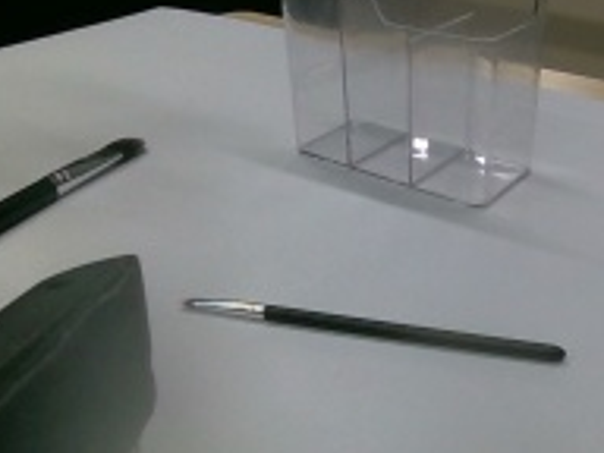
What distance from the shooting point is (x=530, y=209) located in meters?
0.326

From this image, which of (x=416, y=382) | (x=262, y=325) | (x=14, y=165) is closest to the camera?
(x=416, y=382)

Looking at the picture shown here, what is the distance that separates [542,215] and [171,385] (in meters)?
0.186

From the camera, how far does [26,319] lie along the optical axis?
7.4 centimetres

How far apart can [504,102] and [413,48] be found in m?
0.049

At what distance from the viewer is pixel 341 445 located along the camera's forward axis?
21.5 centimetres

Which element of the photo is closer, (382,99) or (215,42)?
(382,99)

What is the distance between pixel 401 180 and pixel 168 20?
41.5 centimetres

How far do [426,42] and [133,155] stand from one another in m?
0.192

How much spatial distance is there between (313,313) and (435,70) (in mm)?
126

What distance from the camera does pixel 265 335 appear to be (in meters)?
0.265

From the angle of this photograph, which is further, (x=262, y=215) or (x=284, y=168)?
(x=284, y=168)

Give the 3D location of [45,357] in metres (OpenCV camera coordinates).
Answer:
(-0.023, 0.012, 0.068)

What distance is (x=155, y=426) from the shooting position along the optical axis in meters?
0.232

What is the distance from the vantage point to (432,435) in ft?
0.698

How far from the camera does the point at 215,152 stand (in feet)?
1.353

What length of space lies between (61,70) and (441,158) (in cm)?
35.8

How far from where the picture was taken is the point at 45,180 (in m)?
0.376

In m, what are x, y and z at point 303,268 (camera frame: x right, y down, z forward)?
(0.002, 0.018, 0.301)

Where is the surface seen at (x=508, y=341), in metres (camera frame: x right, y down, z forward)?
(0.075, 0.042, 0.241)

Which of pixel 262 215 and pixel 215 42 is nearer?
pixel 262 215

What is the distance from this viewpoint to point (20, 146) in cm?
44.2

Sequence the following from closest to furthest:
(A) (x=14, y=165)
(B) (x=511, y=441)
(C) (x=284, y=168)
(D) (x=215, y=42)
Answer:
(B) (x=511, y=441)
(C) (x=284, y=168)
(A) (x=14, y=165)
(D) (x=215, y=42)
